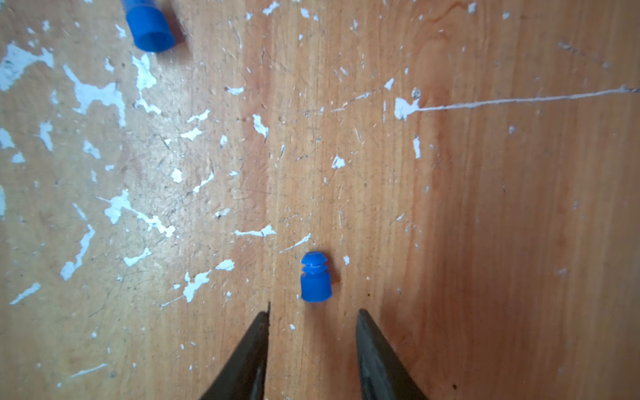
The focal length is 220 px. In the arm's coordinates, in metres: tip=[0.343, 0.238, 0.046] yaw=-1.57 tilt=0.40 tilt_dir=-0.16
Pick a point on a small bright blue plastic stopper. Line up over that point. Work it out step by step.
Small bright blue plastic stopper: pixel (315, 277)
Spot straight below the gripper: (312, 297)
Gap right in the picture ≈ 0.002 m
Gap up in the picture ≈ 0.009 m
Picture right, in the arm's axes = (cos(yaw), sin(yaw)) = (cos(-1.57), sin(-1.57)) = (0.001, -1.000)
Picture up, in the arm's axes = (-sin(yaw), cos(yaw)) = (1.000, 0.001)
Move = gap right × picture right + gap up × picture up = 0.002 × (0.001, -1.000) + 0.009 × (1.000, 0.001) = (0.009, -0.002) m
Target = tip + move = (0.343, 0.238) + (0.009, -0.002) = (0.352, 0.236) m
Length of the move = √(0.009² + (-0.002)²) = 0.009 m
Lined up to begin with (within 0.02 m)? 0.009 < 0.02, so yes
